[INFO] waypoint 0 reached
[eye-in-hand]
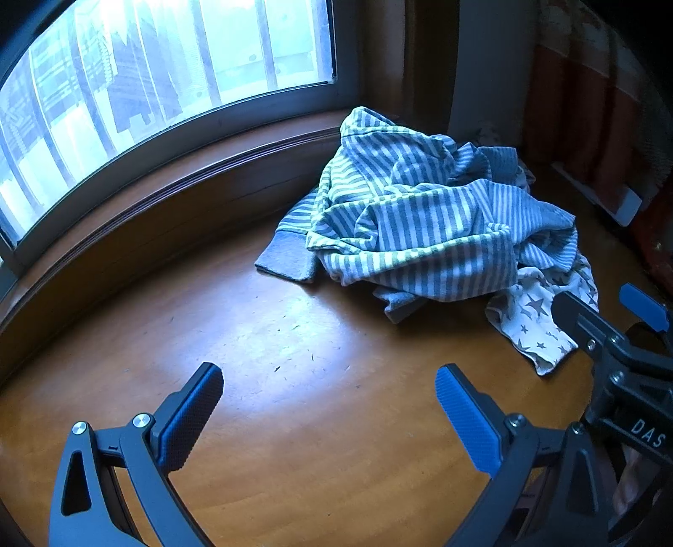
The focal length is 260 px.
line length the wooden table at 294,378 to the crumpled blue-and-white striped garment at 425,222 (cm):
16.0
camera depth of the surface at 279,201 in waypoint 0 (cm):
33.0
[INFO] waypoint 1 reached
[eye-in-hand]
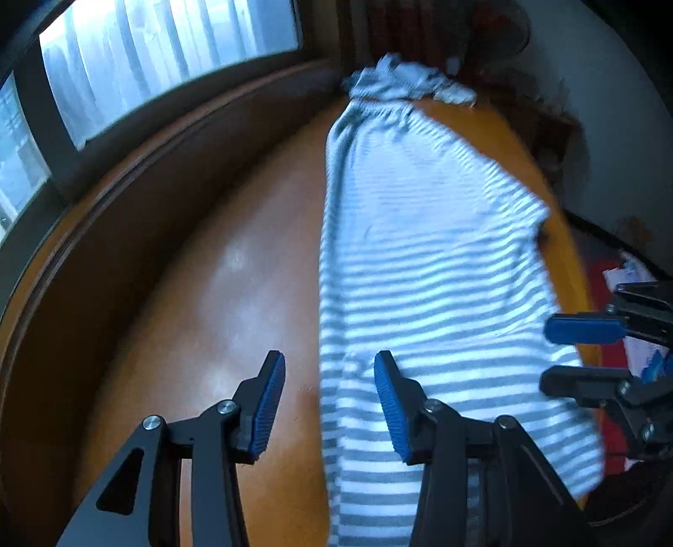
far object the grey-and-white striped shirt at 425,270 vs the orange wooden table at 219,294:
orange wooden table
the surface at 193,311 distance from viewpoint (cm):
19.6
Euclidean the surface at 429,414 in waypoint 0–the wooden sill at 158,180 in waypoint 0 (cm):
39.8
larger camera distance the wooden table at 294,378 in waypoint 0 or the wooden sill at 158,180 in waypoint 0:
wooden sill
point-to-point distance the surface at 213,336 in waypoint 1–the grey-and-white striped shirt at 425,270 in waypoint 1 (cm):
16.4
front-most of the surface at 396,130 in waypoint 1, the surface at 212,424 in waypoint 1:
surface at 212,424 in waypoint 1
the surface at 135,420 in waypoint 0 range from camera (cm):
6.0
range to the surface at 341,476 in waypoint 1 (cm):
11.1
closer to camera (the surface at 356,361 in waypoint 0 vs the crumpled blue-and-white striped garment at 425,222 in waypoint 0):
crumpled blue-and-white striped garment at 425,222 in waypoint 0
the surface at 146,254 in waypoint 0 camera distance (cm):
26.7
